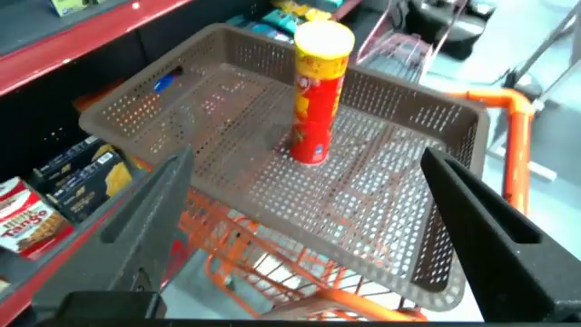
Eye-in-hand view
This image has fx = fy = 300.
the depth at the basket at (227, 37)?
A. 29.7 cm
B. 7.3 cm
C. 60.0 cm
D. 14.7 cm
=> C. 60.0 cm
How far is the surface at (390, 121) from where the picture was taken?
A. 39.2 cm
B. 55.4 cm
C. 78.5 cm
D. 111.0 cm
=> B. 55.4 cm
Where along the depth axis is the surface at (49, 123), counting from the camera?
A. 69.9 cm
B. 35.3 cm
=> A. 69.9 cm
